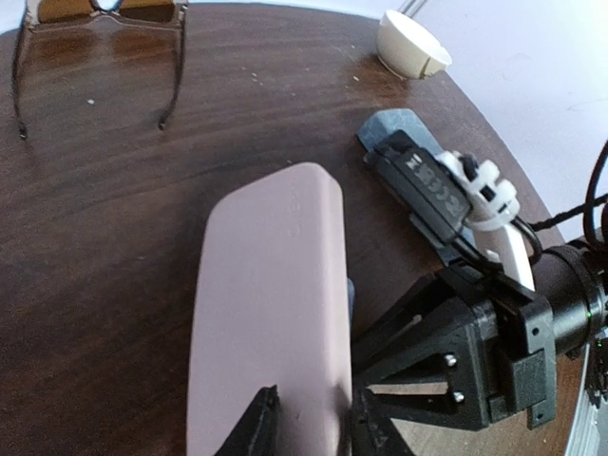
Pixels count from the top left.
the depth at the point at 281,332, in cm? 10.1 cm
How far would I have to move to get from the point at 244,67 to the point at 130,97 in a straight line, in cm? 11.1 cm
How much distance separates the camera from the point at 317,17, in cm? 38.4 cm
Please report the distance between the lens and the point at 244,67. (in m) 0.259 m
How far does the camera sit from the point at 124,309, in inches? 5.5 in
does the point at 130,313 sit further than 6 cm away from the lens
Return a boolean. true
